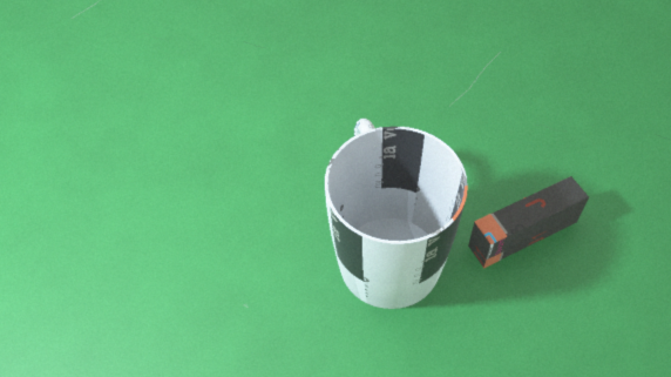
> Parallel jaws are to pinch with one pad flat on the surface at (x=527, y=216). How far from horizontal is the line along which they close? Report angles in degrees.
around 90 degrees
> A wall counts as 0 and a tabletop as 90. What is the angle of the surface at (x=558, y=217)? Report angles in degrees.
around 1 degree
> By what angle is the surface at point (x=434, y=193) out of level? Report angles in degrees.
around 86 degrees
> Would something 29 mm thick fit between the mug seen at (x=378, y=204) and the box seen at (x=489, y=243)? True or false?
false
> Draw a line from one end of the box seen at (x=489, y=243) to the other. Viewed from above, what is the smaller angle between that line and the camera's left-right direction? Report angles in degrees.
around 26 degrees
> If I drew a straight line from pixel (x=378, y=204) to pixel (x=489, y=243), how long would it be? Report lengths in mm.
around 87 mm
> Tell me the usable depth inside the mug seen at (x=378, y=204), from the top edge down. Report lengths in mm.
around 99 mm
